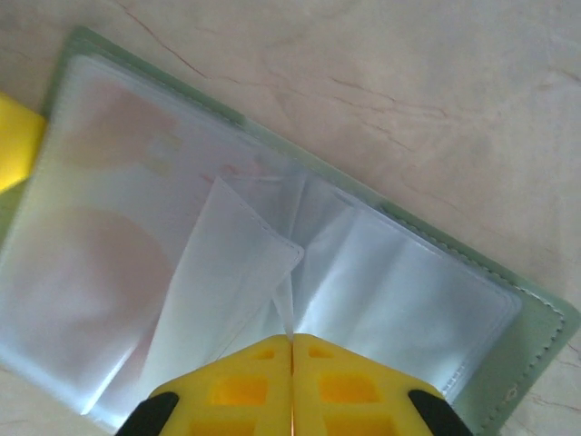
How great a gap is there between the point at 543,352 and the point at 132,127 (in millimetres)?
133

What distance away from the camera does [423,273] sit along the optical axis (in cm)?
9.5

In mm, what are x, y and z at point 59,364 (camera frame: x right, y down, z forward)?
(-68, 44, 106)

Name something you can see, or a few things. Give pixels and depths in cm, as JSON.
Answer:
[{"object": "counter", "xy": [436, 82], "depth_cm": 9.2}]

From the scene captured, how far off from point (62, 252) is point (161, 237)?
0.100 feet

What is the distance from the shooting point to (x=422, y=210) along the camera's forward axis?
0.318ft

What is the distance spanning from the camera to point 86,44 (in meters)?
0.105

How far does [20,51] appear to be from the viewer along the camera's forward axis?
0.355 ft

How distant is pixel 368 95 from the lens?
0.095 metres

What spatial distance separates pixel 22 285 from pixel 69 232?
23 mm

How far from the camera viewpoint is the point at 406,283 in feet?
0.314

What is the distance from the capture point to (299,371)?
70mm

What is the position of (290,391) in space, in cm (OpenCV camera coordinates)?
(0.1, 3.1, 6.4)

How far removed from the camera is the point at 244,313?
9.8 centimetres

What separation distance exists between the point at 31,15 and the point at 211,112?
0.207ft
